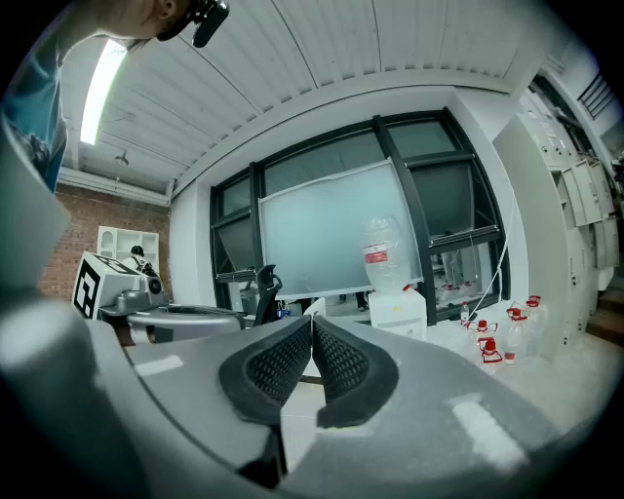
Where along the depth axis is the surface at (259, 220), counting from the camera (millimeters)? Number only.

1699

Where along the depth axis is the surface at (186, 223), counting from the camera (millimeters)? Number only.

1790

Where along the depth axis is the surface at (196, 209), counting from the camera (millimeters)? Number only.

1774

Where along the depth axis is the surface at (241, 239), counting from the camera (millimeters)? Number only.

1854

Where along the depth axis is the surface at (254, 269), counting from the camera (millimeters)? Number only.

1747

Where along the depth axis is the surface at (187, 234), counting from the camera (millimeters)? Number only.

1754

